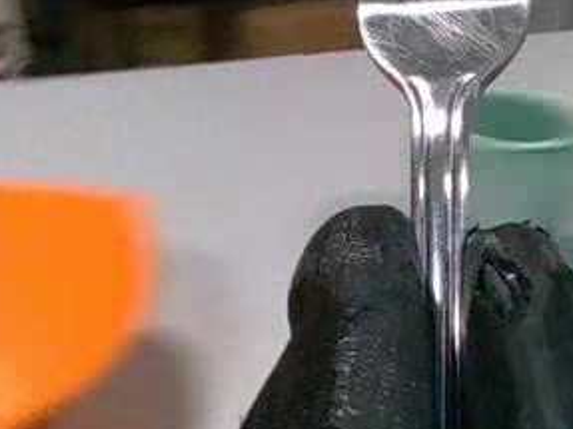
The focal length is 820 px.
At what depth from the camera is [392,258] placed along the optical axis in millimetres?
84

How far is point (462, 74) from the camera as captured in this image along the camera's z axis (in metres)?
0.107

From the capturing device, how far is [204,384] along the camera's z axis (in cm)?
32.4

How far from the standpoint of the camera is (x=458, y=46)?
4.29 inches

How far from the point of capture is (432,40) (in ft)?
0.362

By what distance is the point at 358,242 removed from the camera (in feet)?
0.286

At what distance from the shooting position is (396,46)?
112mm

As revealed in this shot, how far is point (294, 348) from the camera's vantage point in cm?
7.4

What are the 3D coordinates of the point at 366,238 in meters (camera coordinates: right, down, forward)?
(0.009, 0.003, 0.088)

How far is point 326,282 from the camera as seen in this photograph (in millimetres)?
81
